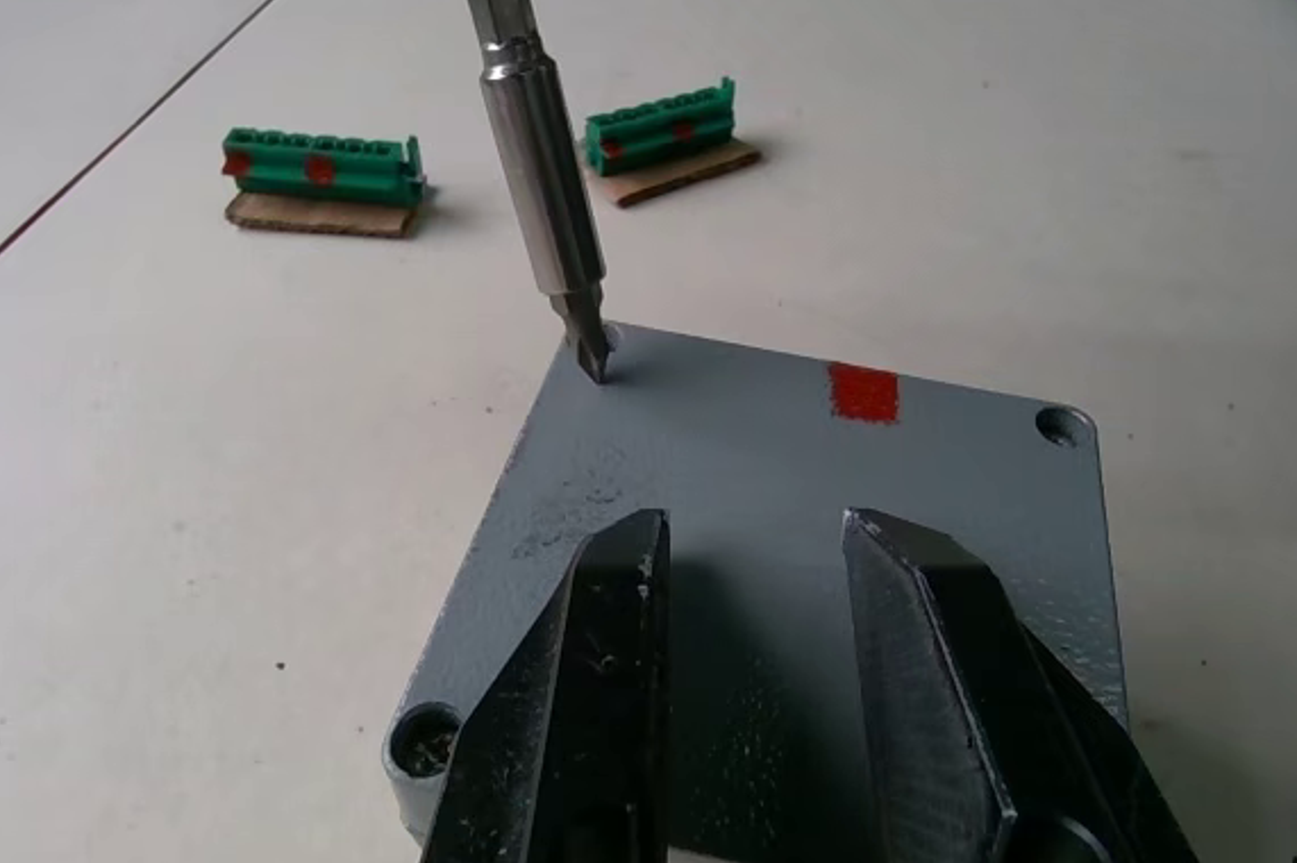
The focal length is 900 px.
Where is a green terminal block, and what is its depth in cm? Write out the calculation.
Location: (630, 139)
Edge pixels: (655, 102), (671, 157)
Apparent span = √((671 - 655)² + (157 - 102)²) = 57 px
Real span ≈ 1.5 cm
Distance from the camera = focal length · real span / apparent span = 900 · 1.5 / 57 = 23.7 cm
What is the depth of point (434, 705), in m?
0.091
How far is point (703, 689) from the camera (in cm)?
9.3
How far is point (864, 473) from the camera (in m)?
0.114
